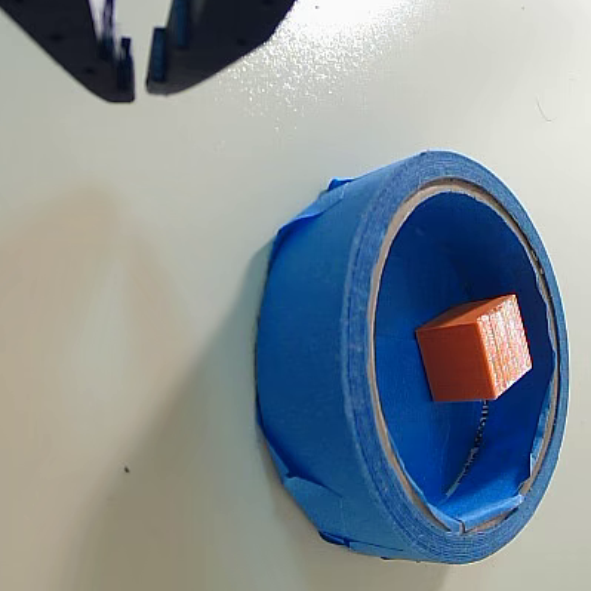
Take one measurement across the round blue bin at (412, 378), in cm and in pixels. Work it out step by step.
Physical size ≈ 5.5 cm
Edge pixels: (412, 156), (412, 560)
Apparent size = 560 − 156 = 404 px
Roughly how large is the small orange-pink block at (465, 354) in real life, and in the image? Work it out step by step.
Physical size ≈ 1.5 cm
Edge pixels: (424, 365), (527, 340)
Apparent size = √((527 − 424)² + (365 − 340)²) = 106 px
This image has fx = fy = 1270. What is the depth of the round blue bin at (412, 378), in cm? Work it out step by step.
Distance from the camera = focal length × physical size ÷ apparent size = 1270 × 5.5 ÷ 404 = 17.3 cm
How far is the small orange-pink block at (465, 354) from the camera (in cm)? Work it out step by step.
Distance from the camera = focal length × physical size ÷ apparent size = 1270 × 1.5 ÷ 106 = 18.0 cm
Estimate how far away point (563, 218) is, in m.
0.215
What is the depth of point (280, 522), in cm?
17.0
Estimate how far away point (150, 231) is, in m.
0.159
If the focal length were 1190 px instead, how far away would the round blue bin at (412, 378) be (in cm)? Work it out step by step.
Distance from the camera = focal length × physical size ÷ apparent size = 1190 × 5.5 ÷ 404 = 16.2 cm
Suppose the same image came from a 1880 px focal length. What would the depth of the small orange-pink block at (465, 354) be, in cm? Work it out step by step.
Distance from the camera = focal length × physical size ÷ apparent size = 1880 × 1.5 ÷ 106 = 26.6 cm
